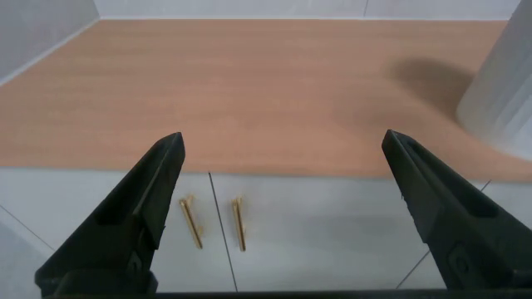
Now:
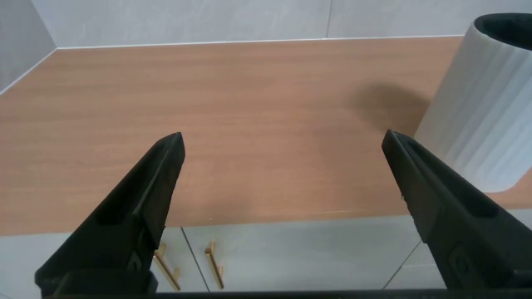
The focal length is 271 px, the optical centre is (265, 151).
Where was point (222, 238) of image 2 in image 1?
[249, 191]
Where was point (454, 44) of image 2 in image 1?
[500, 27]
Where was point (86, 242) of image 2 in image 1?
on the gripper
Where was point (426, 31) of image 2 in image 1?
[473, 13]
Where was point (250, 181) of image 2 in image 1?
[281, 136]
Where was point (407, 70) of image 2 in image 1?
[450, 48]
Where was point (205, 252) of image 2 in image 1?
[232, 204]
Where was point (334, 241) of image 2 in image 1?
[364, 208]
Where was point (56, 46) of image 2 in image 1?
[100, 16]
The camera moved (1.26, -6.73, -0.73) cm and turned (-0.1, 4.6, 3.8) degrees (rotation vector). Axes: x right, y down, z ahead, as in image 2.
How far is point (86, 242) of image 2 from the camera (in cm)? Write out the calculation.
In image 1: it moves with the camera, so can't triangulate
Estimated depth: about 7.1 cm
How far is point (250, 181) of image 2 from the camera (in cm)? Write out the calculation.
In image 1: (281, 136)
Lens distortion: small
With the camera's turn undone = (281, 136) rotated by (0.1, -4.6, -3.8) degrees = (258, 135)
Shift in y = 135 - 181 = -46 px
Pixels from centre = 135 - 151 = -16 px
Depth = (focal length * move down - pixels from centre * move ahead) / shift = (271 * (-6.73) - (-16) * (-0.73)) / (-46) = (-1823.83 - 11.68) / (-46) = -1835.51 / (-46) = 39.9 cm
